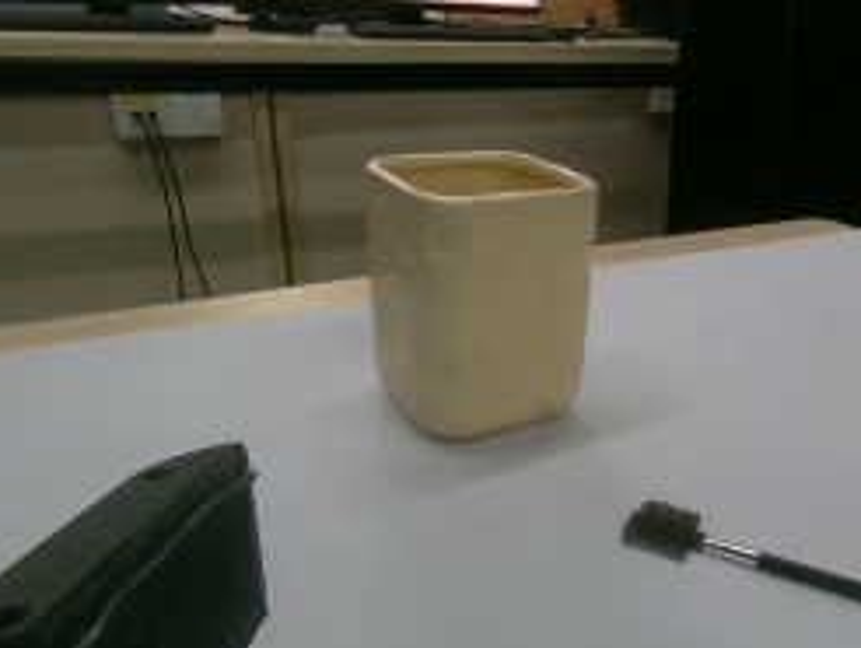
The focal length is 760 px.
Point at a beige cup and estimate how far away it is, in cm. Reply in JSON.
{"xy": [477, 215], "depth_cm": 28.4}
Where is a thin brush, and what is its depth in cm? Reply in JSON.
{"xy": [663, 530], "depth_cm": 28.6}
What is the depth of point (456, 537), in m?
0.28
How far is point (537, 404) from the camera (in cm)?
34.4
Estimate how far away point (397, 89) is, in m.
1.11
